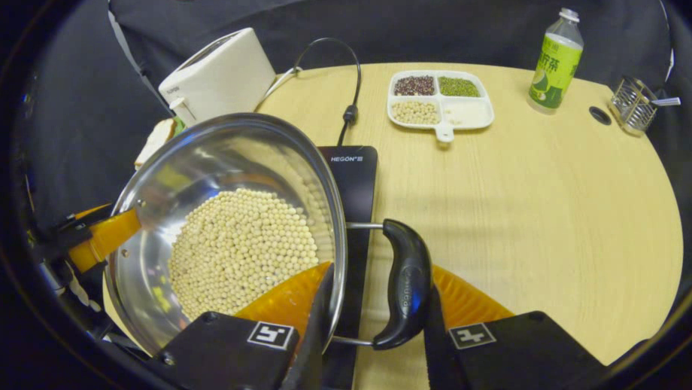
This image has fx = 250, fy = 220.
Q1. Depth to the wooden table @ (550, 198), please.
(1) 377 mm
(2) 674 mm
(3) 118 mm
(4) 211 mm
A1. 4

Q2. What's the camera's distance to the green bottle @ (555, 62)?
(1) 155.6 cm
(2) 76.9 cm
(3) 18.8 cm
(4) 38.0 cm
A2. 3

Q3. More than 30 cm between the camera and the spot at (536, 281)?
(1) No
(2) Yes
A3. 1

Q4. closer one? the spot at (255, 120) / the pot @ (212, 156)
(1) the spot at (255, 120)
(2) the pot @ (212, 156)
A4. 1

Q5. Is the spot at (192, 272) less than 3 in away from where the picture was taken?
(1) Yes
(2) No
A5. 2

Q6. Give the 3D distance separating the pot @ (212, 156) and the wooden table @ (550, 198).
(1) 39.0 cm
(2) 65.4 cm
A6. 1

